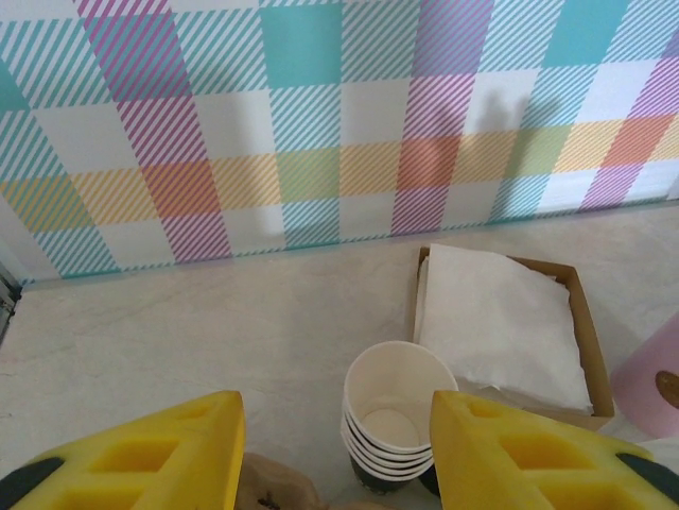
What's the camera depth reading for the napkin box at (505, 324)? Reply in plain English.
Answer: Roughly 50.7 cm.
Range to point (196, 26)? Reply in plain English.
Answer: Approximately 42.9 cm.
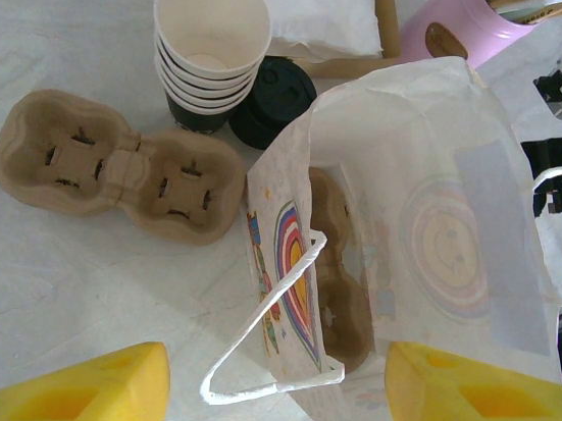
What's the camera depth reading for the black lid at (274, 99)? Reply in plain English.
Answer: Roughly 41.4 cm.
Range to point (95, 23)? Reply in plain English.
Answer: Approximately 44.6 cm.
